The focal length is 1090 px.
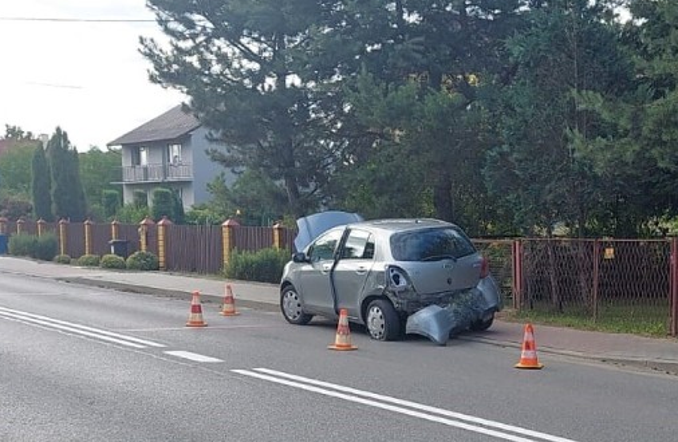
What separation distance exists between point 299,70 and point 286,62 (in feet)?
2.87

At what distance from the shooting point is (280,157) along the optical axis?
25.1 m

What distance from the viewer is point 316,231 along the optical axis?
2039cm

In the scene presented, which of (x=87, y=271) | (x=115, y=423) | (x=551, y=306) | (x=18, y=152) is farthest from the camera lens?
(x=18, y=152)

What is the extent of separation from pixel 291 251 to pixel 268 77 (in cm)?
414

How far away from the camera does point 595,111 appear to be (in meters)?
16.2

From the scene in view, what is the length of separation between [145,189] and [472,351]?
58542 mm

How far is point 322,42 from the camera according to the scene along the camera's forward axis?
21891mm

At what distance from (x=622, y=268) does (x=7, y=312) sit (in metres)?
10.3

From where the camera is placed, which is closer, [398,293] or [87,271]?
[398,293]

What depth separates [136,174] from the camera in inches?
2773

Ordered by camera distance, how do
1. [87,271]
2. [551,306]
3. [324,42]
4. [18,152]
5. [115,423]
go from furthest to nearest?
[18,152] → [87,271] → [324,42] → [551,306] → [115,423]

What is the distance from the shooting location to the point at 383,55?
22.2 metres

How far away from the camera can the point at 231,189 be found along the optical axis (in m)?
28.0

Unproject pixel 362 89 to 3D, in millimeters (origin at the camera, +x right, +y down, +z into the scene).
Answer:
(422, -2406, 20050)

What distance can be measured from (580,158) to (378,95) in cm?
473

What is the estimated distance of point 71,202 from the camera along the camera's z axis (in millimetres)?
46435

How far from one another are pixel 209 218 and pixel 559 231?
1962 centimetres

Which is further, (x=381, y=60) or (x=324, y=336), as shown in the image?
(x=381, y=60)

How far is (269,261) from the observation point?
24654 mm

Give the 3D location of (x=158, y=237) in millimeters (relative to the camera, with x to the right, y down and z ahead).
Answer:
(-5081, 469, 30512)

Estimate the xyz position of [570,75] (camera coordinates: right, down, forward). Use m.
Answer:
(3.63, -2.28, 17.46)
